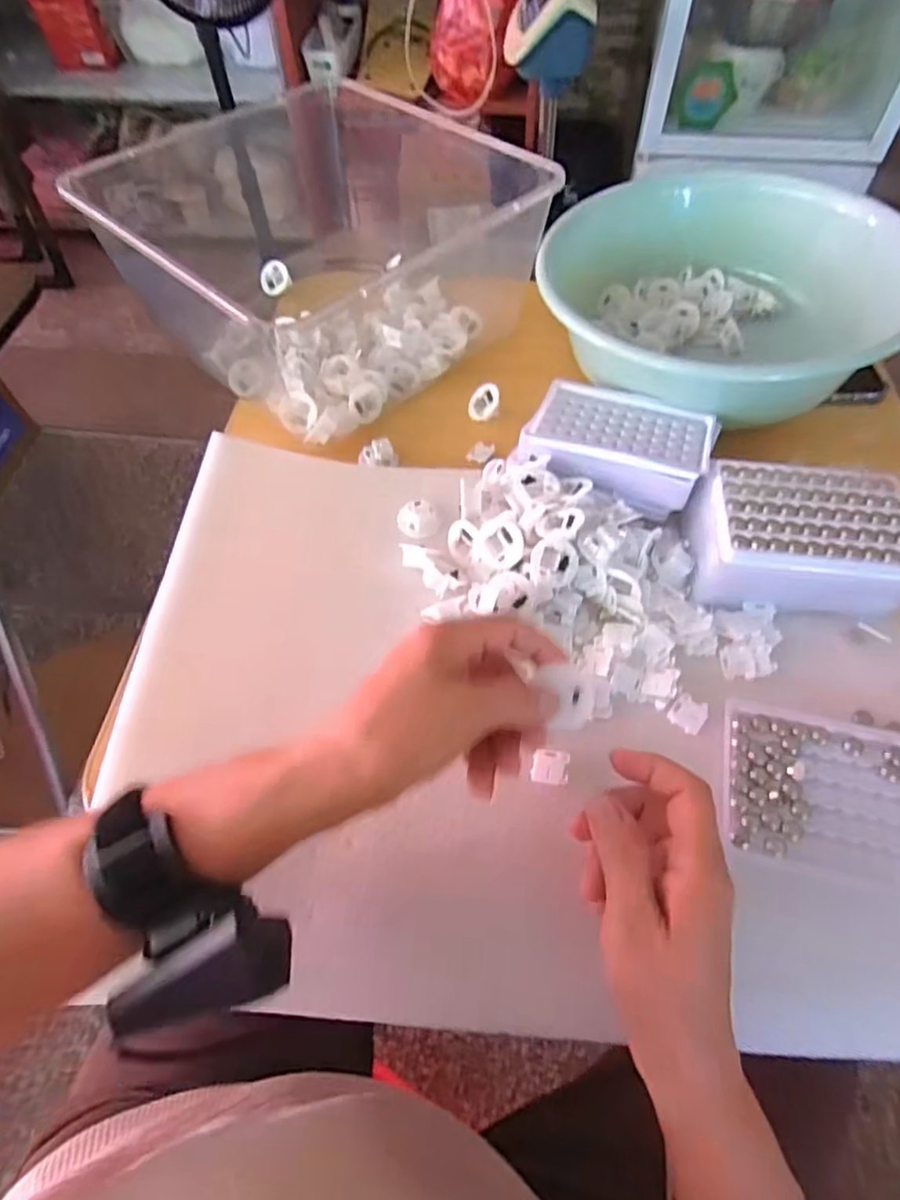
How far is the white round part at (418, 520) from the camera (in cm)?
45.9
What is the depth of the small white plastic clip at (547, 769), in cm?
36.5
